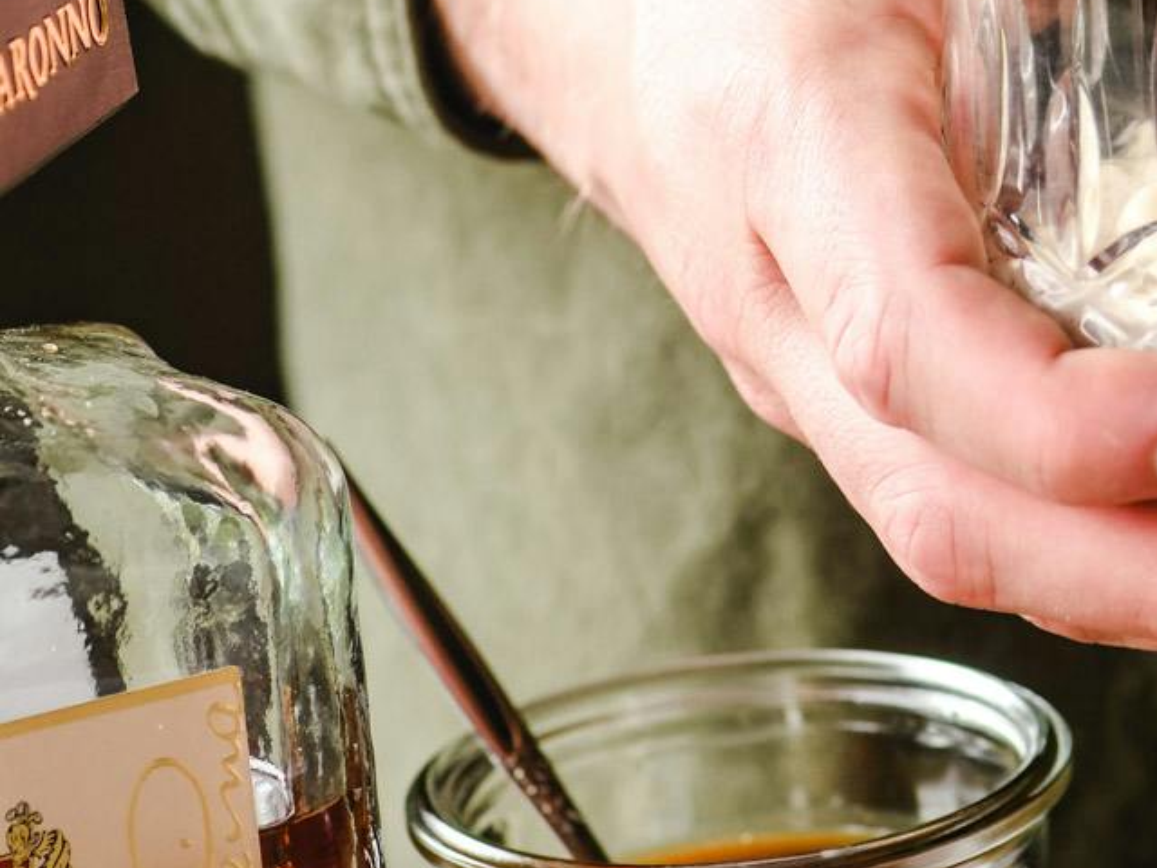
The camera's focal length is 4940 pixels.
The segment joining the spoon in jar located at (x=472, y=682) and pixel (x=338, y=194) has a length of 8.6 inches.
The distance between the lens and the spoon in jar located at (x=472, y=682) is 25.9 inches.
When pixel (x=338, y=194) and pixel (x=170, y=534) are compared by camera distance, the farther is pixel (x=338, y=194).
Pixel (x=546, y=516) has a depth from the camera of 32.8 inches.
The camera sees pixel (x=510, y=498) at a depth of 33.0 inches.
